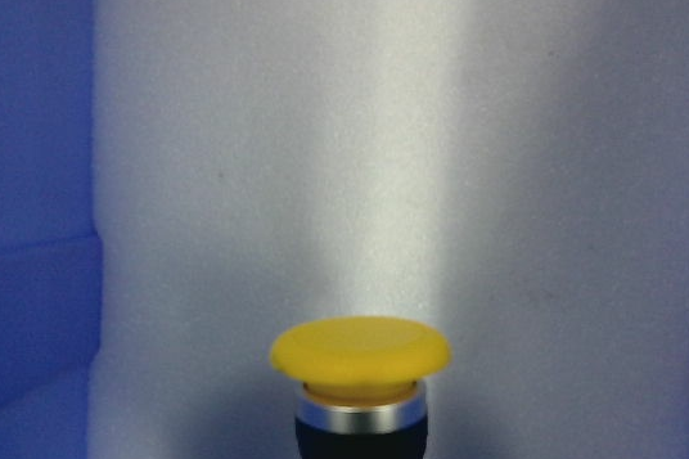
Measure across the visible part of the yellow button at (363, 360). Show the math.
Real size: about 4.7 cm
Edge pixels: (271, 360), (449, 360)
Apparent size = 449 - 271 = 178 px
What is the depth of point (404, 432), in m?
0.133
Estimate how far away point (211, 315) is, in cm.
16.8
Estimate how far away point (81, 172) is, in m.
0.154
